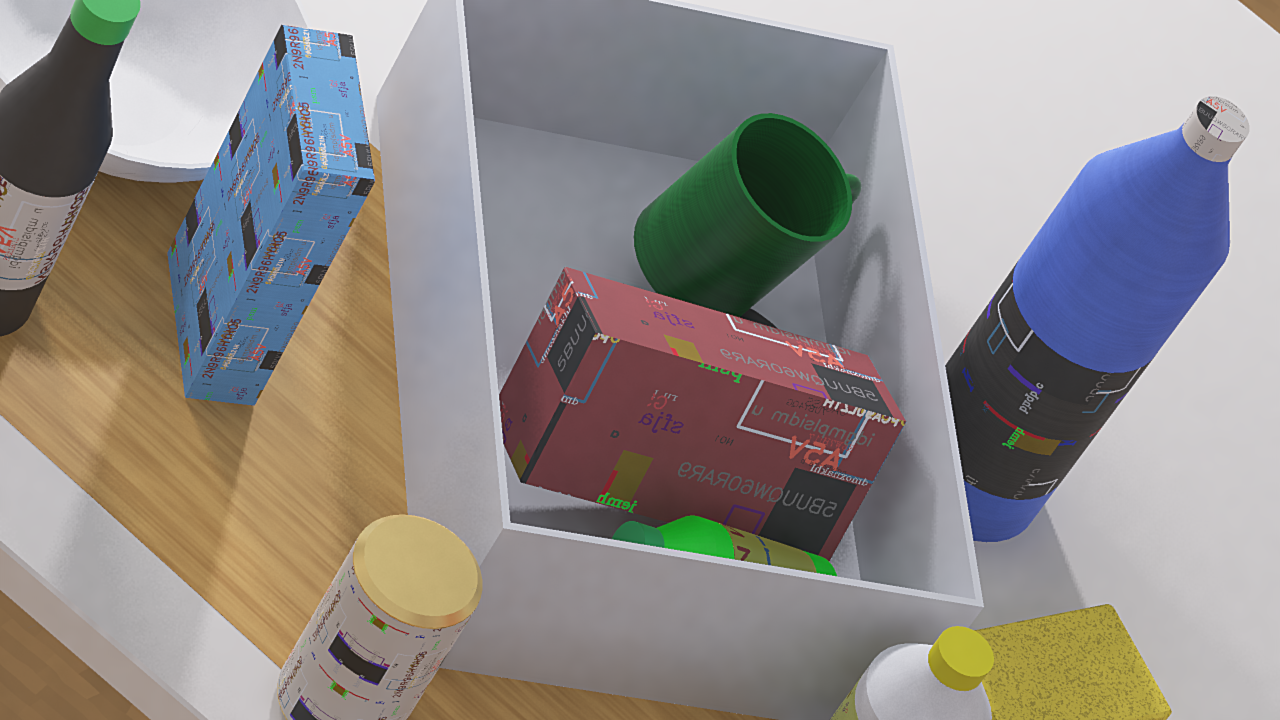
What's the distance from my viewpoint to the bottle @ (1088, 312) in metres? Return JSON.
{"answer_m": 2.6}

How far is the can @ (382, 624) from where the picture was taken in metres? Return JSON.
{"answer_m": 2.4}

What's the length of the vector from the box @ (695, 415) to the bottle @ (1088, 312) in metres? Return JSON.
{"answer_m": 0.2}

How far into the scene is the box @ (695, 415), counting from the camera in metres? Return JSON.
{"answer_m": 2.6}

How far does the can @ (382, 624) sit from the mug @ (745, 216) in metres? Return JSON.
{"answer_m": 0.4}

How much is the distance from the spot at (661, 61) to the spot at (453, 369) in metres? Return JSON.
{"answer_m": 0.3}

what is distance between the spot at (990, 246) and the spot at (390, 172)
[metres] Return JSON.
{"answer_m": 0.4}

